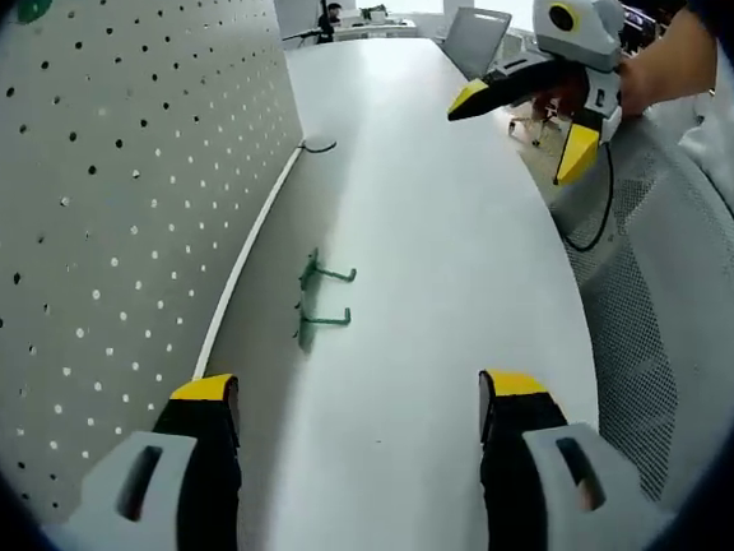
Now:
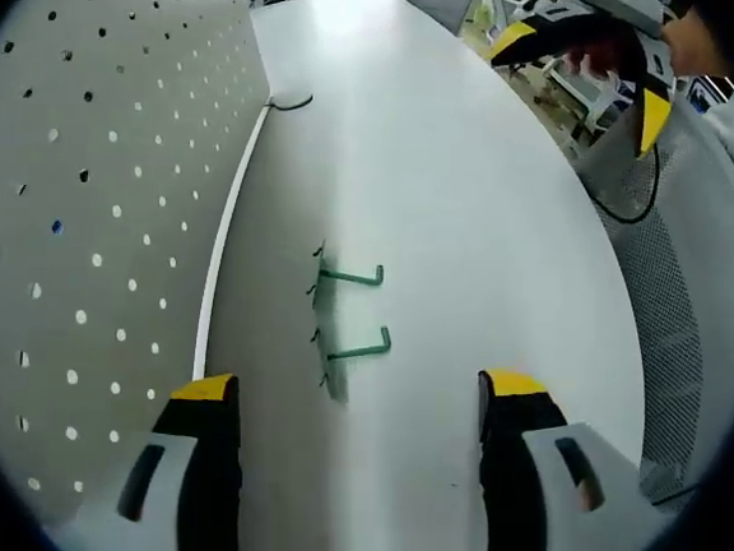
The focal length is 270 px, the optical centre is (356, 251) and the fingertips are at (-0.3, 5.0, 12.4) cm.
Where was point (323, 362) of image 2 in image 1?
[299, 322]
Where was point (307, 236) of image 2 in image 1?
[308, 243]
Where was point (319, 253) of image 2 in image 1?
[313, 255]
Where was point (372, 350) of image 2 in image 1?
[336, 321]
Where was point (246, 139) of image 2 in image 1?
[276, 174]
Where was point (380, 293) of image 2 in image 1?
[351, 287]
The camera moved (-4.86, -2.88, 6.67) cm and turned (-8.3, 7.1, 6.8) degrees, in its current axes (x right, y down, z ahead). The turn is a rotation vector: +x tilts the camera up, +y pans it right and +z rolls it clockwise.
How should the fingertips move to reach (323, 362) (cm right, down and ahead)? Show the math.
In image 1: (299, 322)
Lens distortion: small
Corrected for the turn = (299, 322) rotated by (8.3, -7.1, -6.8) degrees = (272, 291)
Disparity in y = 291 - 362 = -71 px
Pixels from centre = 291 - 251 = 40 px
Depth = (focal length * move down - pixels from centre * move ahead) / disparity = (270 * (-2.88) - 40 * 6.67) / (-71) = (-777.6 - 266.8) / (-71) = -1044.4 / (-71) = 14.7 cm
Right of the camera: about -1.9 cm
Down from the camera: about 6.4 cm
Offset = (right, down, depth) - fingertips = (-1.9, 6.4, 14.7) - (-0.3, 5.0, 12.4) = (-1.6, 1.4, 2.3) cm
Between the fingers? no
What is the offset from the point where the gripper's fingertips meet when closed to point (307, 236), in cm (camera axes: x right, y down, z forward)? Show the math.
In image 1: (308, 243)
Lens distortion: small
Corrected for the turn = (308, 243) rotated by (8.3, -7.1, -6.8) degrees = (269, 211)
Disparity in x = 269 - 307 = -38 px
Pixels from centre = 269 - 356 = -87 px
Depth = (focal length * move right - pixels from centre * move ahead) / disparity = (270 * (-4.86) - (-87) * 6.67) / (-38) = (-1312.2 - (-580.29)) / (-38) = -731.91 / (-38) = 19.3 cm
Right of the camera = (x - centre x) * depth / focal length = (307 - 356) * 19.3 / 270 = -3.5 cm
Down from the camera = (y - centre y) * depth / focal length = (236 - 251) * 19.3 / 270 = -1.1 cm
Offset = (right, down, depth) - fingertips = (-3.5, -1.1, 19.3) - (-0.3, 5.0, 12.4) = (-3.2, -6.1, 6.9) cm
Between the fingers? no
